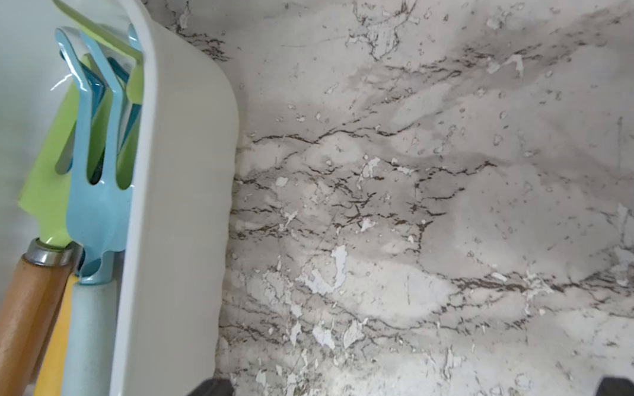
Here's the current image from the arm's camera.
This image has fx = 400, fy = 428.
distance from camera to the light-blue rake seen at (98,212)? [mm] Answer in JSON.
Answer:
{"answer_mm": 231}
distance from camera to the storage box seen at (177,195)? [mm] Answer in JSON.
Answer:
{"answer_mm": 173}
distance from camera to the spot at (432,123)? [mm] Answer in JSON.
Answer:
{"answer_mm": 173}
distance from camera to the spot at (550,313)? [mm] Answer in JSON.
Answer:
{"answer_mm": 149}
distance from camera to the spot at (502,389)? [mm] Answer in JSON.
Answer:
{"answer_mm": 158}
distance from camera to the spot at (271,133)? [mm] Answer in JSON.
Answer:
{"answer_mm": 211}
